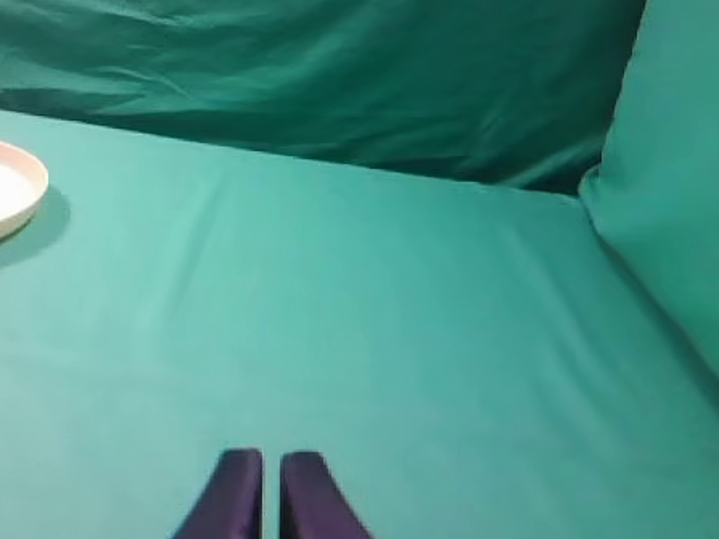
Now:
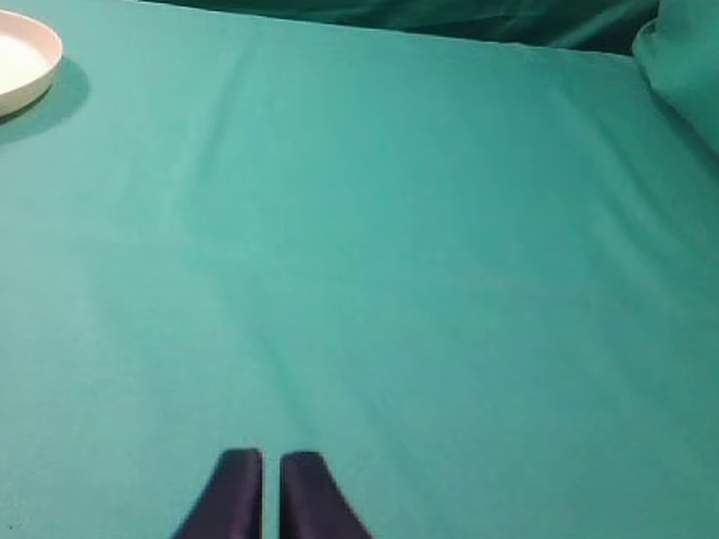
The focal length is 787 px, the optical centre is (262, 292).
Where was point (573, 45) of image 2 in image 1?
[524, 185]
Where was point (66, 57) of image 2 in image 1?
[52, 186]
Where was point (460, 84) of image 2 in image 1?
[419, 221]
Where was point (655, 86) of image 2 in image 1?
[599, 228]
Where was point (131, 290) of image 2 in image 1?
[100, 422]
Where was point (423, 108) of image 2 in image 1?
[384, 244]
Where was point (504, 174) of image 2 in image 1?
[457, 312]
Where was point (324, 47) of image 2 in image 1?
[294, 180]
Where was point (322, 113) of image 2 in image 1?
[290, 246]
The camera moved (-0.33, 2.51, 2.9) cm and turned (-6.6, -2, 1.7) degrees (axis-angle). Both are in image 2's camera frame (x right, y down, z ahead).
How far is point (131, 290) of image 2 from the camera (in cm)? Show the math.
Same point in image 1: (100, 422)
Lens distortion: small
With the camera's turn undone = (100, 422) rotated by (6.6, 2, -1.7) degrees = (133, 334)
Disparity in y = 334 - 290 = 44 px
Pixels from centre = 334 - 292 = 42 px
Depth = (focal length × move down - pixels from centre × move ahead) / disparity = (787 × 2.51 - 42 × 2.9) / 44 = (1975.37 - 121.8) / 44 = 1853.57 / 44 = 42.1 cm
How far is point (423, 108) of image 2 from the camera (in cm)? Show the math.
Same point in image 1: (384, 244)
Lens distortion: small
With the camera's turn undone = (384, 244) rotated by (6.6, 2, -1.7) degrees = (411, 147)
Disparity in y = 147 - 108 = 39 px
Pixels from centre = 147 - 292 = -145 px
Depth = (focal length × move down - pixels from centre × move ahead) / disparity = (787 × 2.51 - (-145) × 2.9) / 39 = (1975.37 - (-420.5)) / 39 = 2395.87 / 39 = 61.4 cm
